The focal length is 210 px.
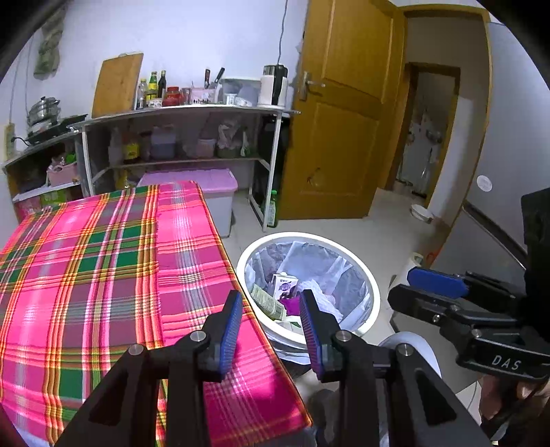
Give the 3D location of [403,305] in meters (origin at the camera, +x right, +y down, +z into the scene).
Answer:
(0.087, 0.043, 0.116)

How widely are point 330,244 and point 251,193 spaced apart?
1.24 m

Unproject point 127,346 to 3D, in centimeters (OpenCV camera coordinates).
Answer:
(-15.3, 11.1, 16.2)

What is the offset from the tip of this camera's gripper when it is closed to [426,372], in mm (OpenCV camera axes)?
(54, 11, -83)

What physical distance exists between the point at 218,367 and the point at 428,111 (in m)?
3.85

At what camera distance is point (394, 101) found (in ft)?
3.64

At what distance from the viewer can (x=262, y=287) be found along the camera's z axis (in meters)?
0.45

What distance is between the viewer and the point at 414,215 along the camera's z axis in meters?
1.98

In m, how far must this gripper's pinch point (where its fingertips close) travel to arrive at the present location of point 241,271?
0.19

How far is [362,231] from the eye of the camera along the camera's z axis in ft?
4.93

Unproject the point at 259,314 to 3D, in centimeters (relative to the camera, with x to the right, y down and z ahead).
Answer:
(-1.8, 9.4, 25.9)

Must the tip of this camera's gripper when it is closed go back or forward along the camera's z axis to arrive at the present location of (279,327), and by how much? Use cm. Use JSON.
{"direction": "forward", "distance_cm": 12.0}

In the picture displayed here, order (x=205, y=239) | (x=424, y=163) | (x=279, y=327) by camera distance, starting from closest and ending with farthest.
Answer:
(x=279, y=327) → (x=205, y=239) → (x=424, y=163)

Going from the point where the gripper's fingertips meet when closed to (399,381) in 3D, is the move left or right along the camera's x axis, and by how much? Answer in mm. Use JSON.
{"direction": "right", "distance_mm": 44}

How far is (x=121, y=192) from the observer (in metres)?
0.44

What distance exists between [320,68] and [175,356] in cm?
136.5

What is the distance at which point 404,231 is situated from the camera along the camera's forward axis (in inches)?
64.41

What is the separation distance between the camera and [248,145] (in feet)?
4.06

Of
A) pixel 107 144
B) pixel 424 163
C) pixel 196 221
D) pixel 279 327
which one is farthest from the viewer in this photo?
pixel 424 163

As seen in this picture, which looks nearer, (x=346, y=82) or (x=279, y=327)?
(x=279, y=327)

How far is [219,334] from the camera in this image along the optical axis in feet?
0.26

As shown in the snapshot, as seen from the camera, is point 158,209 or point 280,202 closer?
point 158,209

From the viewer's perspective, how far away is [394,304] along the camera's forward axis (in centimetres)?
12.2

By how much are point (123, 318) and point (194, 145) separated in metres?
1.21

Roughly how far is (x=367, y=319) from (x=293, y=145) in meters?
1.11

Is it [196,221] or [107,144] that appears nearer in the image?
[196,221]

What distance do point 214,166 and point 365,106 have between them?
1.10 metres
